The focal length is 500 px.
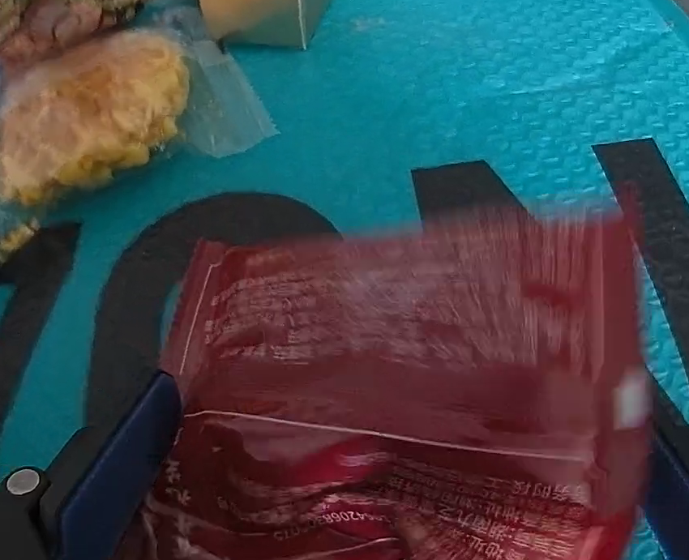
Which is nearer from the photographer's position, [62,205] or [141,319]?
[141,319]

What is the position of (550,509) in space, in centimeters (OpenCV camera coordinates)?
(3.8, 4.5, 8.2)

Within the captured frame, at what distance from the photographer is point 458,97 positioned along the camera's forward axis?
16.4cm

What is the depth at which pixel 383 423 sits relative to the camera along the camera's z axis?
0.098 meters

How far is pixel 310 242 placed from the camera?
0.447 ft

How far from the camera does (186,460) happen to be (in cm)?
10.4

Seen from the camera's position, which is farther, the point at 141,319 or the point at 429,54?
the point at 429,54

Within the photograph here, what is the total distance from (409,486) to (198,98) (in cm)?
15.3

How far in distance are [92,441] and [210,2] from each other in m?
0.167

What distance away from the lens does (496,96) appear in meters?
0.162

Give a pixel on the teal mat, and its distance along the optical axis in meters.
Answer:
[480, 39], 0.179 meters

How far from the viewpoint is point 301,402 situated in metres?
0.105

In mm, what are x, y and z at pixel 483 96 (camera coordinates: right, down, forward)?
(49, -65, 163)

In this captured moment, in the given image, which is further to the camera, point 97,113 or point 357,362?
point 97,113

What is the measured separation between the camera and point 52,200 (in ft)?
0.489

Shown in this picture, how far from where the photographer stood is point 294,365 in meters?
0.113

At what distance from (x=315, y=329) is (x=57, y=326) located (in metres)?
0.088

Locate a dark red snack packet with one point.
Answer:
(400, 388)

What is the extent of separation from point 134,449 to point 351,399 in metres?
0.046
